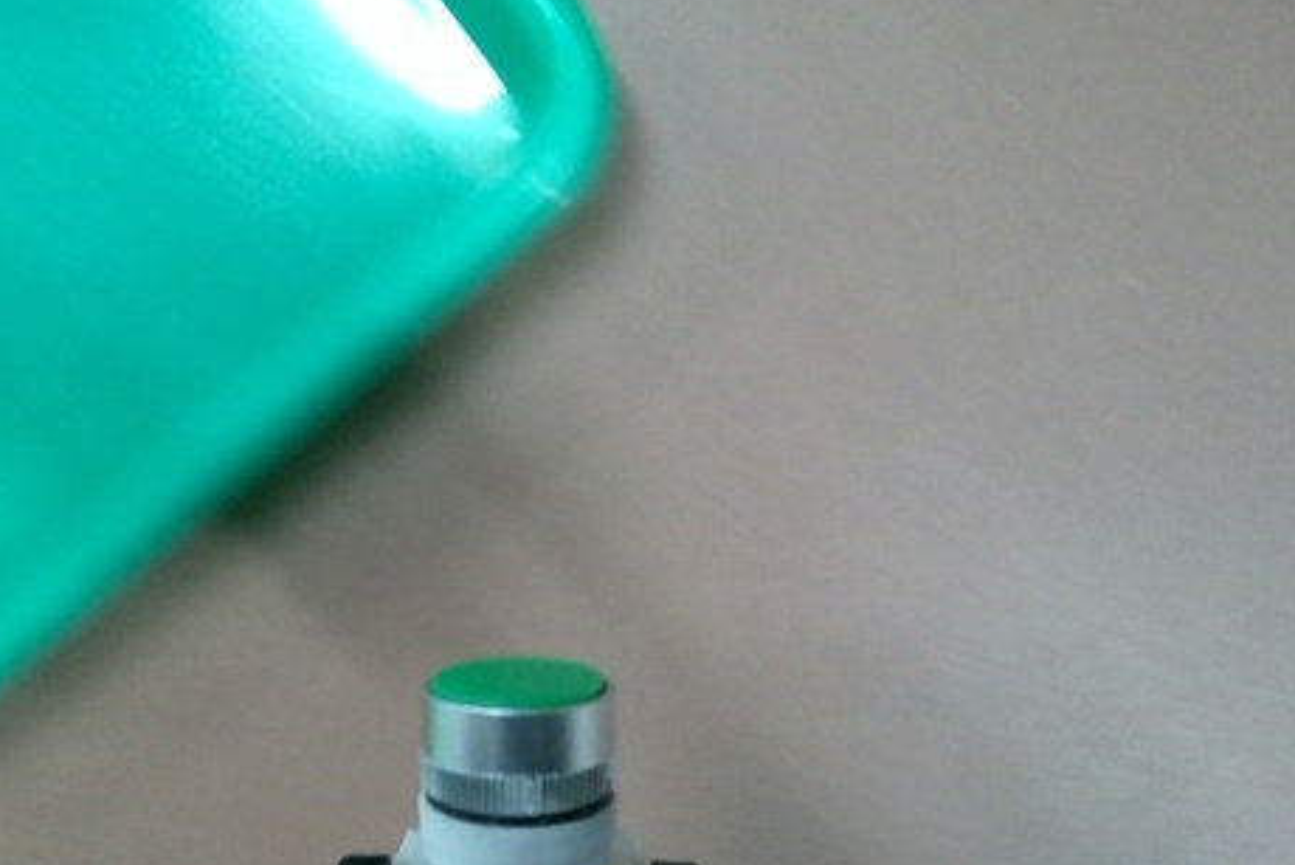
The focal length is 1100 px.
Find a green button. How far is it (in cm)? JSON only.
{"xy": [494, 683], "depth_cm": 14.6}
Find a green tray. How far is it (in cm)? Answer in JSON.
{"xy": [85, 173], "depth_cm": 25.8}
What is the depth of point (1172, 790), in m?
0.256
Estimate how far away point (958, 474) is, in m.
0.249
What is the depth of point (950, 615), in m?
0.255
